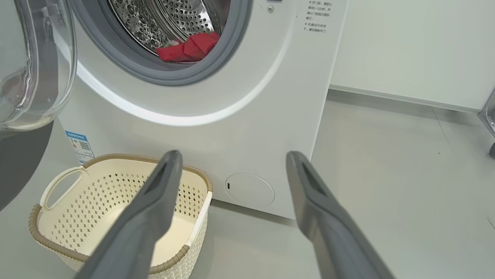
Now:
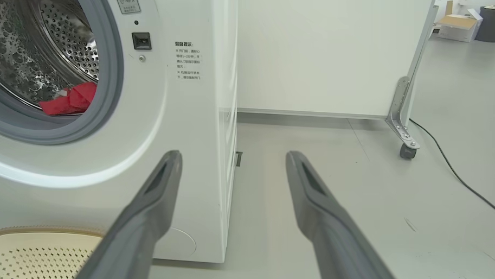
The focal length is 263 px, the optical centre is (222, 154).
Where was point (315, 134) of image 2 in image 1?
[395, 119]
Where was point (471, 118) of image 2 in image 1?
out of view
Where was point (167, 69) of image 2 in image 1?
[294, 20]
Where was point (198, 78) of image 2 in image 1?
[323, 32]
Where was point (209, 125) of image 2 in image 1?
[319, 79]
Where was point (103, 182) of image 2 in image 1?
[205, 124]
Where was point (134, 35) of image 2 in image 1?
out of view
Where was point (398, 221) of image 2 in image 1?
[478, 217]
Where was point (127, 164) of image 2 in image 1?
[231, 111]
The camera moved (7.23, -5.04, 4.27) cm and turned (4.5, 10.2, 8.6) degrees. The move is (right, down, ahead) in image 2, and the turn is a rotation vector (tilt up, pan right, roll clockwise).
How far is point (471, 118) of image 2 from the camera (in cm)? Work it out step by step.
Match in image 1: out of view, so can't triangulate
Depth ~ 106.2 cm
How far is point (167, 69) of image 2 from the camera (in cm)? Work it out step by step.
Match in image 1: (294, 20)
Lens distortion: small
Corrected for the turn = (294, 20) rotated by (-4.5, -10.2, -8.6) degrees = (226, 43)
Parallax in x = 226 - 167 = 59 px
Pixels from centre = 226 - 222 = 4 px
Depth = (focal length * move right - pixels from centre * move ahead) / parallax = (263 * 7.23 - 4 * 4.27) / 59 = (1901.49 - 17.08) / 59 = 1884.41 / 59 = 31.9 cm
